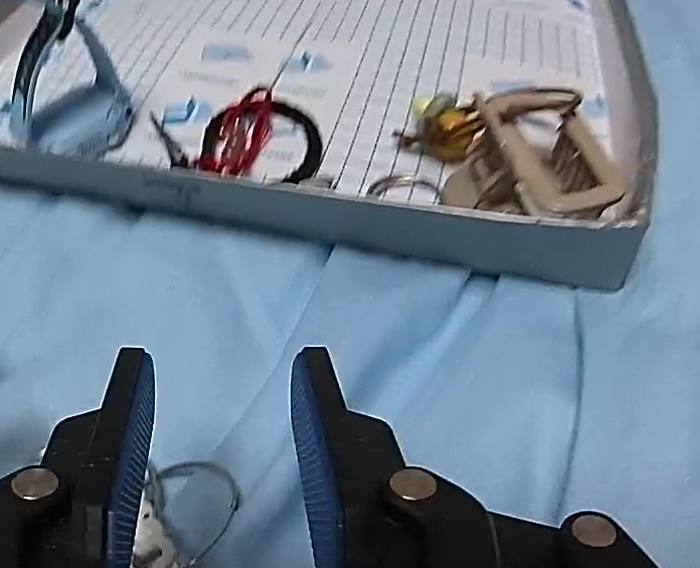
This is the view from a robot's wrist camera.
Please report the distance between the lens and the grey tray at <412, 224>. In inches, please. Roughly 7.7 in.
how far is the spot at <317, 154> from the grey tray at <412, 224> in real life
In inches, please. Roughly 2.6 in.
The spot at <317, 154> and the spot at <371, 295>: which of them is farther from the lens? The spot at <317, 154>.
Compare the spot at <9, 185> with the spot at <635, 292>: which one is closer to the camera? The spot at <635, 292>.
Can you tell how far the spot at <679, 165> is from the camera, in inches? Roughly 8.5 in.
